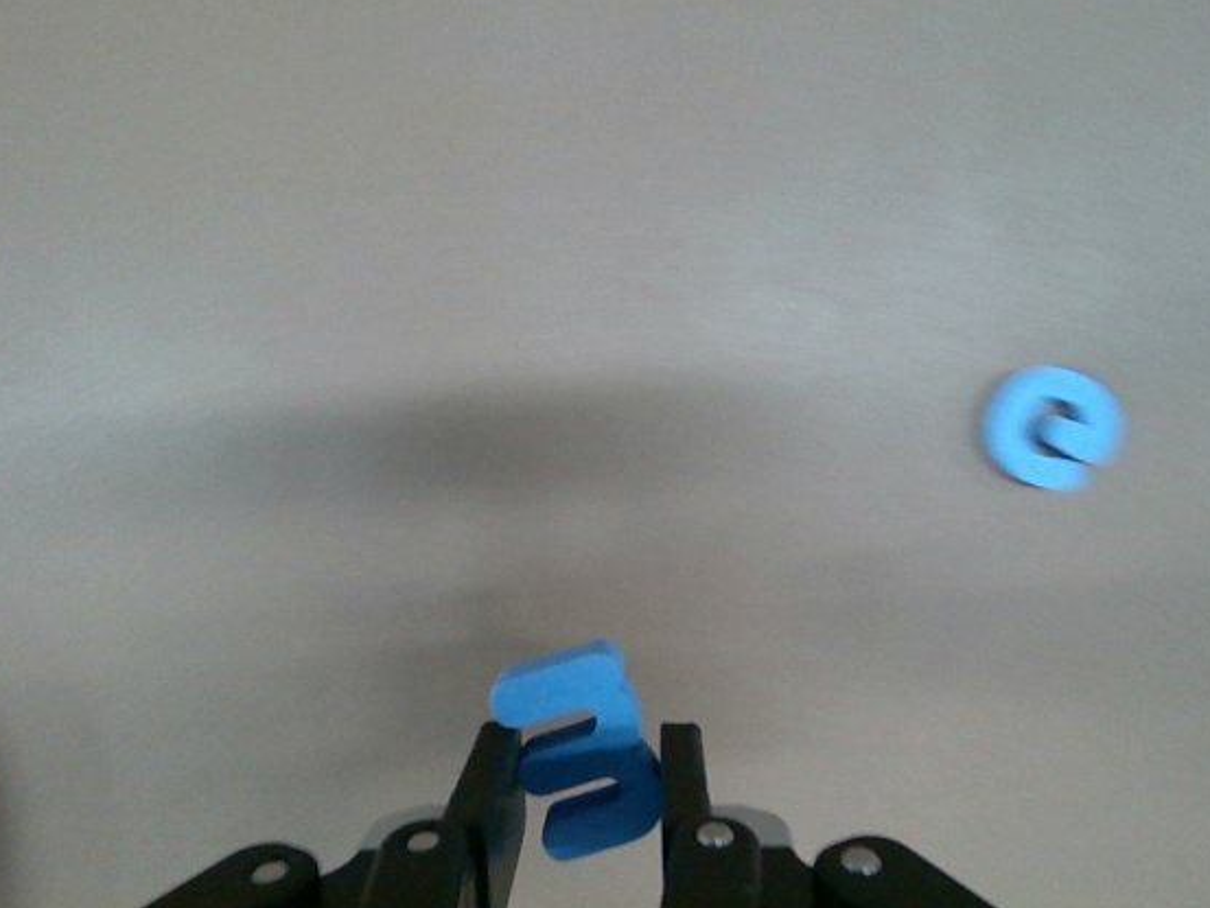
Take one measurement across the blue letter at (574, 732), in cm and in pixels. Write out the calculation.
Actual size ≈ 3.6 cm
Edges: (547, 657), (616, 845)
Apparent size = √((616 − 547)² + (845 − 657)²) = 200 px
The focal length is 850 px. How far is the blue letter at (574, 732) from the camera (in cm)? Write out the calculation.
Distance = focal length × actual size / apparent size = 850 × 3.6 / 200 = 15.3 cm
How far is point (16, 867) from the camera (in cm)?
26.0
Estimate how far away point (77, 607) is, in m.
0.25
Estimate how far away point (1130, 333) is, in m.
0.22
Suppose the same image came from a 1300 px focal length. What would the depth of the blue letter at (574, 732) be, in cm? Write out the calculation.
Distance = focal length × actual size / apparent size = 1300 × 3.6 / 200 = 23.4 cm
